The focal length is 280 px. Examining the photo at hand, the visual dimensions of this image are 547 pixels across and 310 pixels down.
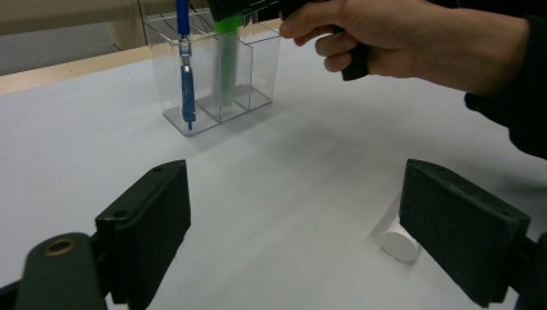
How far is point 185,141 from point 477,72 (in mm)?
274

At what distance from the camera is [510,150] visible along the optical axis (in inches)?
13.26

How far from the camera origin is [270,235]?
0.220 metres

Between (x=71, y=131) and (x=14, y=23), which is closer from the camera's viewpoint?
(x=71, y=131)

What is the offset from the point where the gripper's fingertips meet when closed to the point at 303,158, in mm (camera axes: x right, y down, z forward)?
(22, -4, 177)

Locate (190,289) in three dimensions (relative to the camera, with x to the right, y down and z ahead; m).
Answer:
(-0.055, 0.089, 0.184)

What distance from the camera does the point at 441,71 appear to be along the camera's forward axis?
24.1 cm

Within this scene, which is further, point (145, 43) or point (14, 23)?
point (145, 43)

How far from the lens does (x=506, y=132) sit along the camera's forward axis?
36.5cm

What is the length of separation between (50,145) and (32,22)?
1451mm

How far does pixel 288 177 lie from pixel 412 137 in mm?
173

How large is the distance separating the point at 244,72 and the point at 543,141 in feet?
0.911

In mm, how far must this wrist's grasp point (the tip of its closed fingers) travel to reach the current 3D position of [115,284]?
71

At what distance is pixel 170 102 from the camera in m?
0.288

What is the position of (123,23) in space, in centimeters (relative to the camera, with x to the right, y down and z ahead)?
(-89.8, -78.5, 165.9)

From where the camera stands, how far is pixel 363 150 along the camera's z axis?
12.14 inches

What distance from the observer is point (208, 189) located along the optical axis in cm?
24.8

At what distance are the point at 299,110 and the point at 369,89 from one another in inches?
5.14

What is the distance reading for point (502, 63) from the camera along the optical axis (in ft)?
0.722

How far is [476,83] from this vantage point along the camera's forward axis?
0.771ft

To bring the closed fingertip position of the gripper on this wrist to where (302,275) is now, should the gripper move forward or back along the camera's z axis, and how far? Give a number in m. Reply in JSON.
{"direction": "forward", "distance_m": 0.085}

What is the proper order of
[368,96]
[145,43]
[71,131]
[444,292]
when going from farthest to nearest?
[145,43], [368,96], [71,131], [444,292]

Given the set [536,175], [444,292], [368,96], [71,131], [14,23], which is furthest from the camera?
[14,23]

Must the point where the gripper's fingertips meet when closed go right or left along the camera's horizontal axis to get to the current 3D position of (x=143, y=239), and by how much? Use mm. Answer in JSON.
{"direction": "left", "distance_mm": 41}

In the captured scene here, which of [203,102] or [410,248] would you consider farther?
[203,102]

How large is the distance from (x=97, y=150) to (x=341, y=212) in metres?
0.237

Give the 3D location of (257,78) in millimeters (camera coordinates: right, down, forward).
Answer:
(-18, -87, 316)
